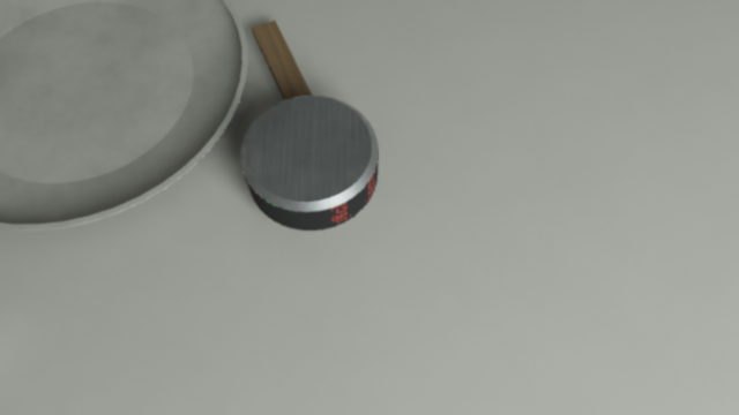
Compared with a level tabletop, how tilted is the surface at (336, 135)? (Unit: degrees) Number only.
0
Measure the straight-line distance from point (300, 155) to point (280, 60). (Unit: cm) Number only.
10.4
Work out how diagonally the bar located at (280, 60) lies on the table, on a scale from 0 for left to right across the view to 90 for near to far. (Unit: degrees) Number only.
66
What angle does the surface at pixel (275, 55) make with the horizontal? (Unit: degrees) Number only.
0
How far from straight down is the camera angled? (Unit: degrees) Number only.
28
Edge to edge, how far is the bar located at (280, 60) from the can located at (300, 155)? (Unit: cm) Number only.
1.3
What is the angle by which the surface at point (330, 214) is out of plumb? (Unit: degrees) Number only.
0
